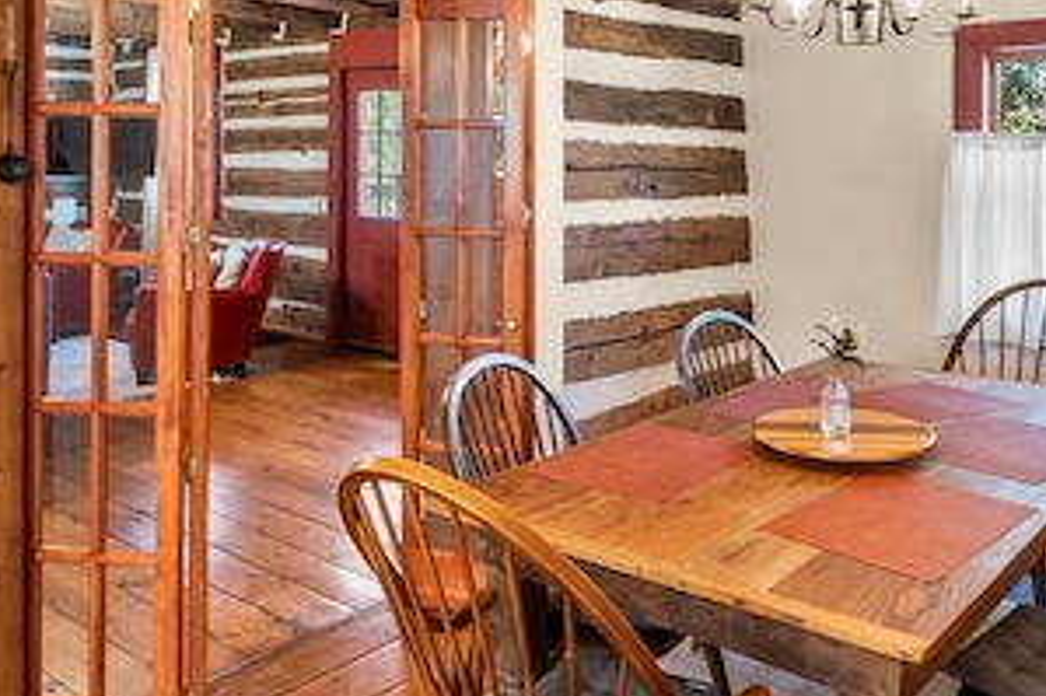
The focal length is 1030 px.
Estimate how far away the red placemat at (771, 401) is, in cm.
281.8
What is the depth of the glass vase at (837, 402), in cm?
231.9
